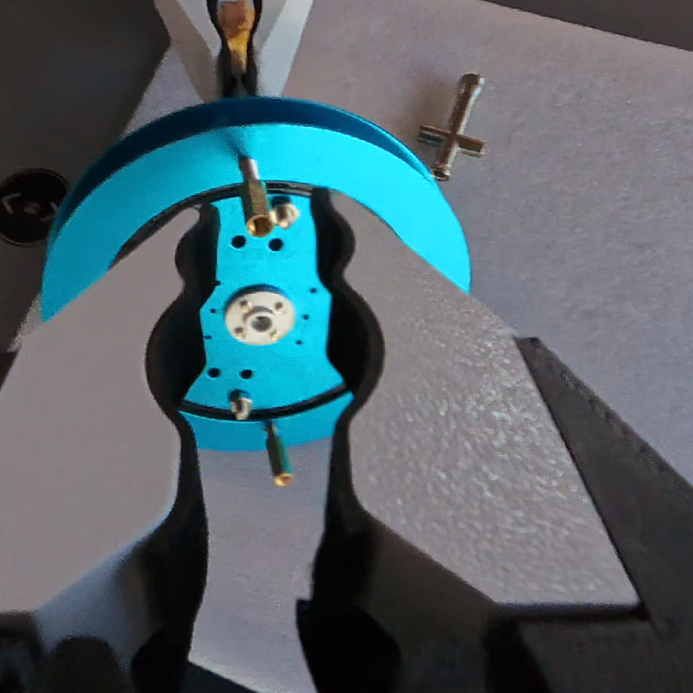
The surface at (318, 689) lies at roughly twenty-three centimetres from the camera.
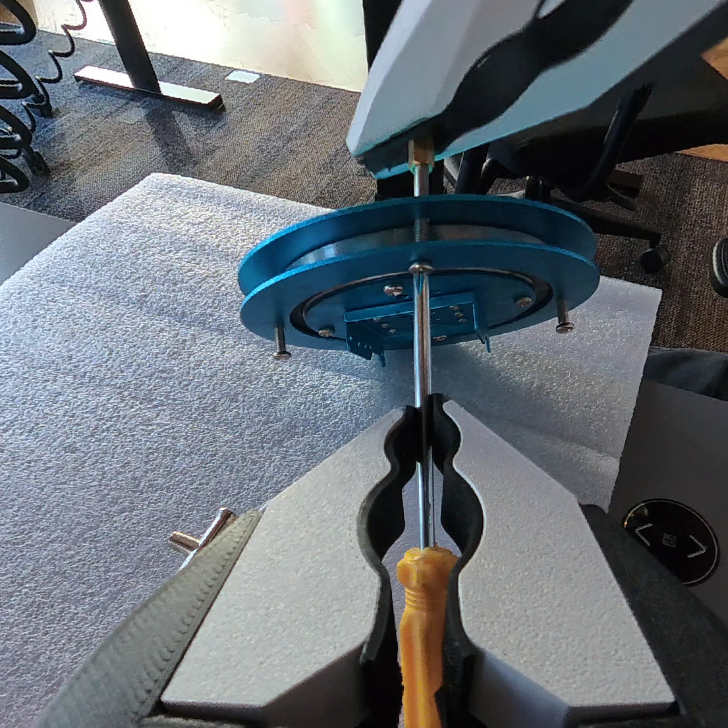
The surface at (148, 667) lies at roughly seven centimetres from the camera.
